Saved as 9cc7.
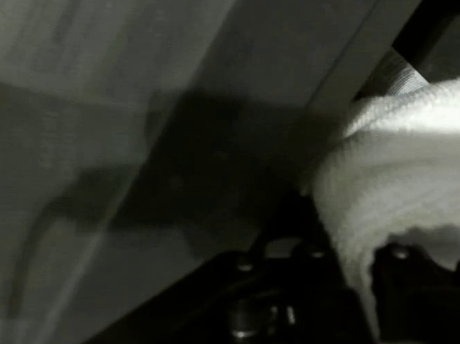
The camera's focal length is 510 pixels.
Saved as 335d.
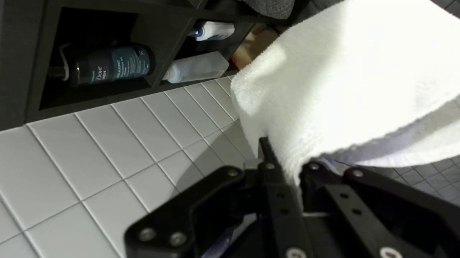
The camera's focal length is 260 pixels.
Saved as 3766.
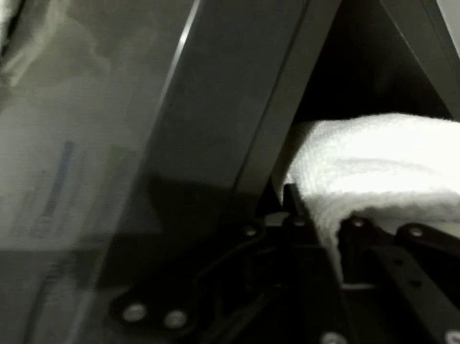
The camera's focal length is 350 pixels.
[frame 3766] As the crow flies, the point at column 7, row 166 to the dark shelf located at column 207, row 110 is 118 mm.
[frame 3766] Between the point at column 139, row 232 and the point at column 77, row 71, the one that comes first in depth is the point at column 139, row 232.
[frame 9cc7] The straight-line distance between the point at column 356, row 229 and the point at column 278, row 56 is 60 mm.
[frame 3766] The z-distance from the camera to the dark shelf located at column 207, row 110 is 103 mm.
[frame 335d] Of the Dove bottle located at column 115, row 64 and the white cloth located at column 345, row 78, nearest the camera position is the white cloth.
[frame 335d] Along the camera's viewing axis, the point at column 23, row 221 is 338 mm out.
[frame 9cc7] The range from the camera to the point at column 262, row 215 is 145 mm.
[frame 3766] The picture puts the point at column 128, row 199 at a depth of 96 mm.
